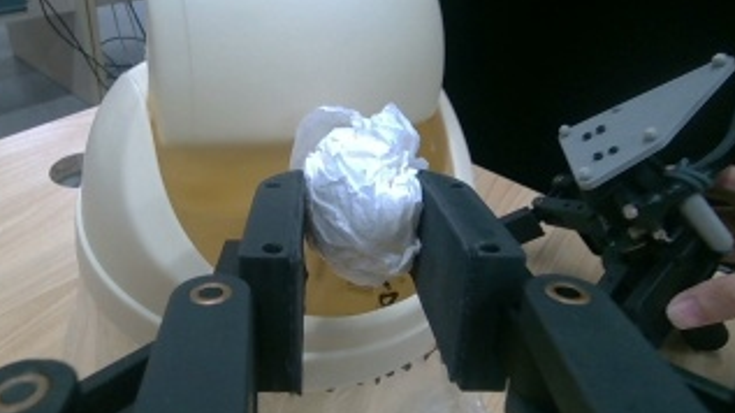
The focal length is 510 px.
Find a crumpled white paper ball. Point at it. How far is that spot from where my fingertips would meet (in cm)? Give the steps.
Where the fingertips would meet: at (351, 219), depth: about 11.4 cm
Crumpled white paper ball: at (362, 191), depth: about 9.5 cm
Forward = object depth - fingertip depth = 9.5 - 11.4 = -1.9 cm
Right of the fingertips: about 0.1 cm
Down from the fingertips: about -0.6 cm
Total distance = sqrt(forward^2 + right^2 + down^2) = sqrt((-1.9)^2 + 0.1^2 + (-0.6)^2) = 2.0 cm
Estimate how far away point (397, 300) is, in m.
0.139
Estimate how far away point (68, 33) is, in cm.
150.4
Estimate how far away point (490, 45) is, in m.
0.815
